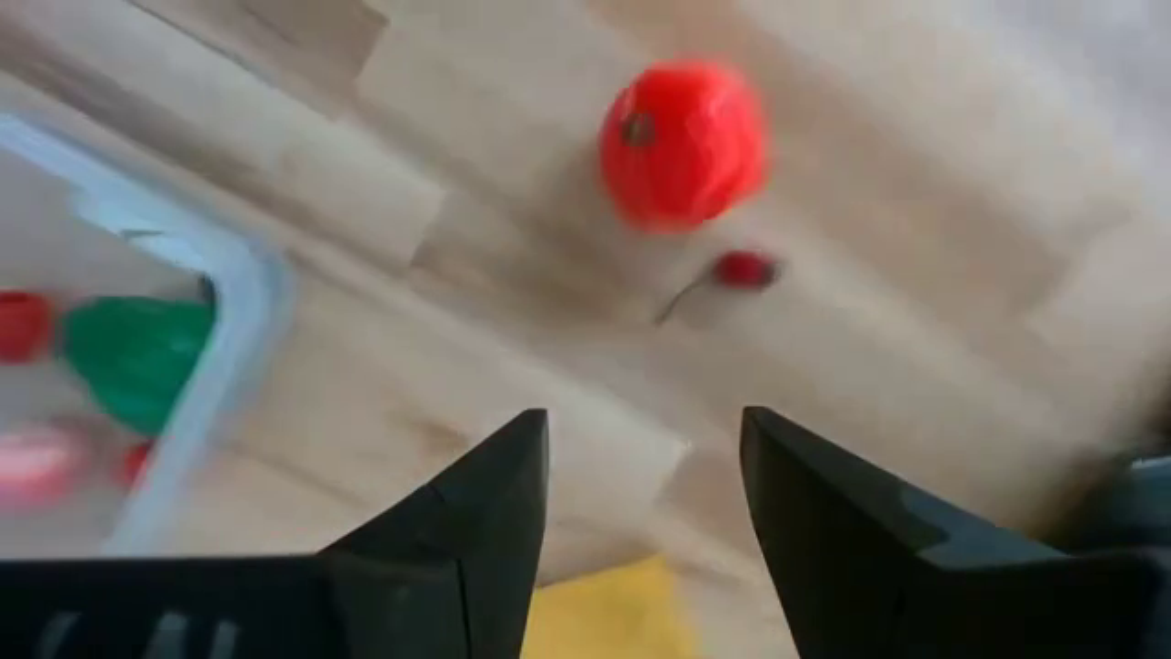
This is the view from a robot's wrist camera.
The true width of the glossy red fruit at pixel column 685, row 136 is 59mm.
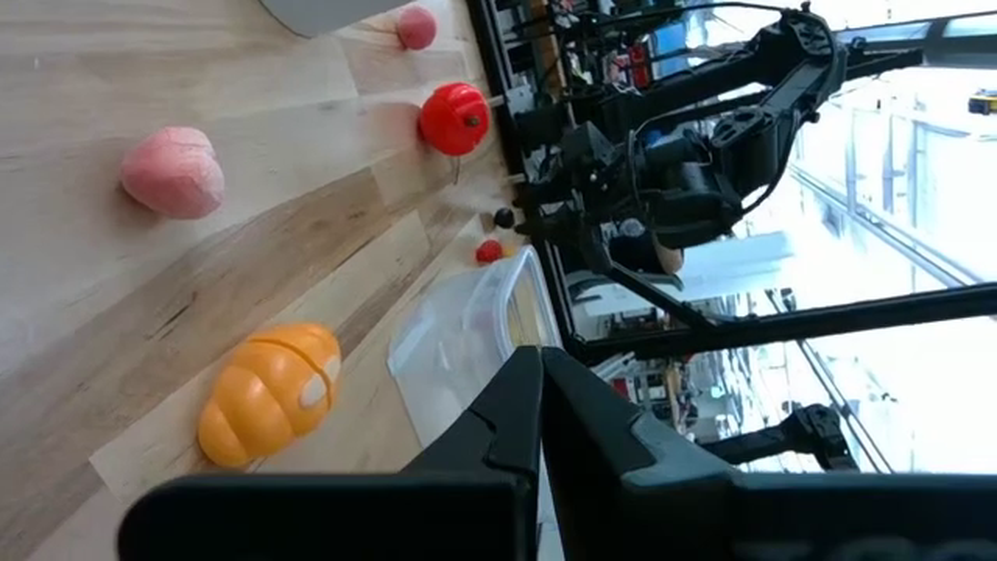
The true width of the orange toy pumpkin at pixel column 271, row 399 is 42mm.
